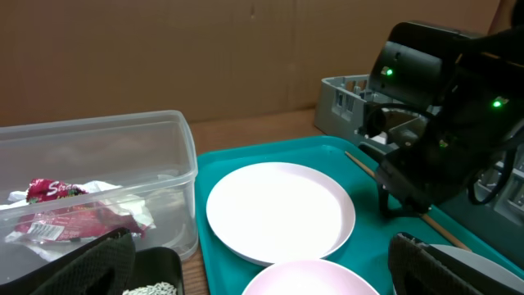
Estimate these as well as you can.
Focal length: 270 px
(1) distance left right from fingers to the pink plate at (315, 277)?
Solution: 1.9 inches right
(2) how far forward must the claw go to be level with the pink plate at (315, 277)
Solution: 3.5 inches
(3) How far in front of the end effector tip, along its axis, is the white plate at (281, 209)?
Solution: 8.4 inches
(4) teleop check: sideways distance from claw to the white plate at (281, 209)?
Solution: 1.0 inches right
